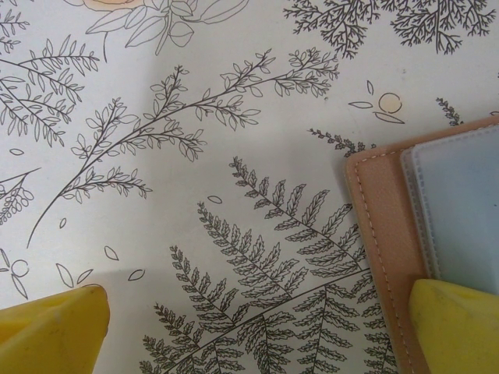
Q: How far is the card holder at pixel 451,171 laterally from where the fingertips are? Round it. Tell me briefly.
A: I'd say 0.06 m right.
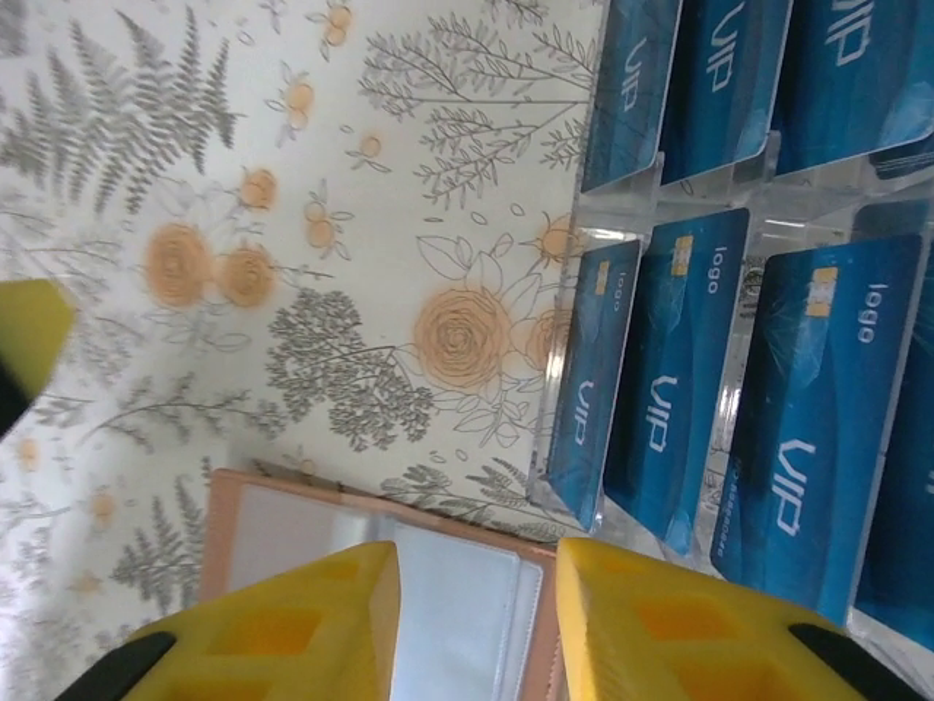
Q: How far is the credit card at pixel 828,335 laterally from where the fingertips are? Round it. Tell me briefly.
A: I'd say 0.08 m right.
